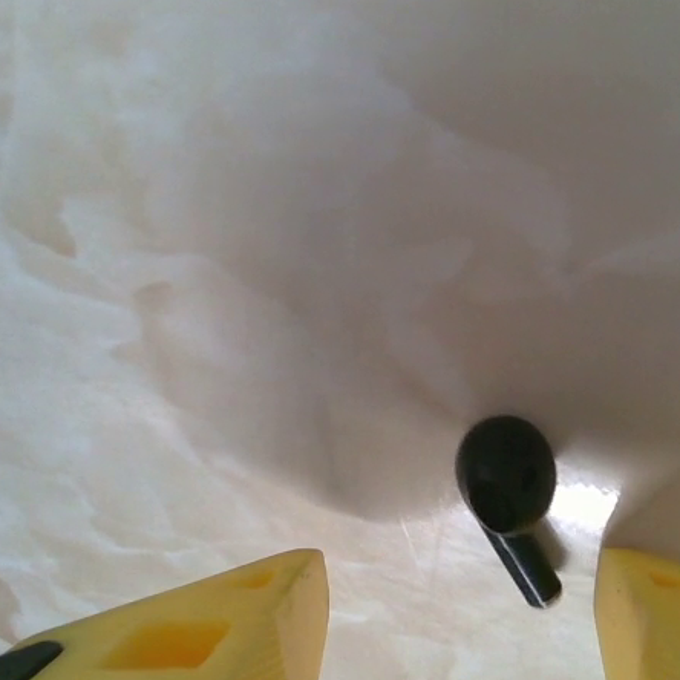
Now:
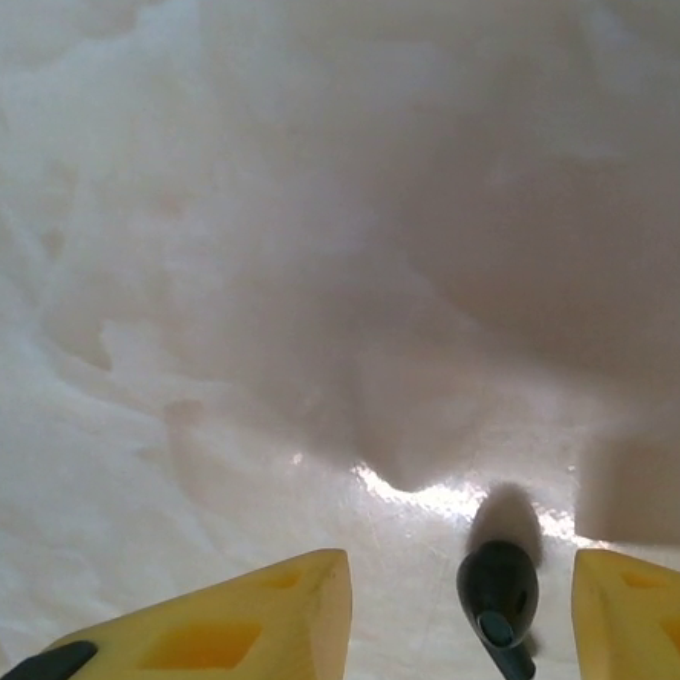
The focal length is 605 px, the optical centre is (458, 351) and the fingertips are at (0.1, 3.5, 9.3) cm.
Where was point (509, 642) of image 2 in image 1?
[512, 527]
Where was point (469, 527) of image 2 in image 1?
[472, 403]
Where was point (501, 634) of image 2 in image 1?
[502, 517]
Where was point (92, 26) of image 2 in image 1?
out of view
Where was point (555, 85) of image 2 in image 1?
out of view
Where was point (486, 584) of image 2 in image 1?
[490, 462]
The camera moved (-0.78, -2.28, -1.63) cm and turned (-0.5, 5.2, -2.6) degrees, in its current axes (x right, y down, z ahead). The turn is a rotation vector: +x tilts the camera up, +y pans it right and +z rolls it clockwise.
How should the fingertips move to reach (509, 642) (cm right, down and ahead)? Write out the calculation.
In image 1: (512, 527)
Lens distortion: small
Corrected for the turn = (512, 527) rotated by (0.5, -5.2, 2.6) degrees = (449, 522)
Disparity in y = 522 - 642 = -120 px
Pixels from centre = 522 - 351 = 171 px
Depth = (focal length * move down - pixels from centre * move ahead) / disparity = (605 * (-2.28) - 171 * (-1.63)) / (-120) = (-1379.4 - (-278.73)) / (-120) = -1100.67 / (-120) = 9.2 cm
Right of the camera = (x - centre x) * depth / focal length = (509 - 458) * 9.2 / 605 = 0.8 cm
Down from the camera = (y - centre y) * depth / focal length = (642 - 351) * 9.2 / 605 = 4.4 cm
From the fingertips = (right, down, depth) - fingertips = (0.8, 4.4, 9.2) - (0.1, 3.5, 9.3) = (0.7, 0.9, -0.1) cm
Between the fingers? yes
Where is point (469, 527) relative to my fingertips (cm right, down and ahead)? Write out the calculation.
In image 1: (472, 403)
Lens distortion: small
Corrected for the turn = (472, 403) rotated by (0.5, -5.2, 2.6) degrees = (415, 397)
Disparity in y = 397 - 527 = -130 px
Pixels from centre = 397 - 351 = 46 px
Depth = (focal length * move down - pixels from centre * move ahead) / disparity = (605 * (-2.28) - 46 * (-1.63)) / (-130) = (-1379.4 - (-74.98)) / (-130) = -1304.42 / (-130) = 10.0 cm
Right of the camera = (x - centre x) * depth / focal length = (469 - 458) * 10.0 / 605 = 0.2 cm
Down from the camera = (y - centre y) * depth / focal length = (527 - 351) * 10.0 / 605 = 2.9 cm
From the fingertips = (right, down, depth) - fingertips = (0.2, 2.9, 10.0) - (0.1, 3.5, 9.3) = (0.1, -0.6, 0.7) cm
Between the fingers? maybe
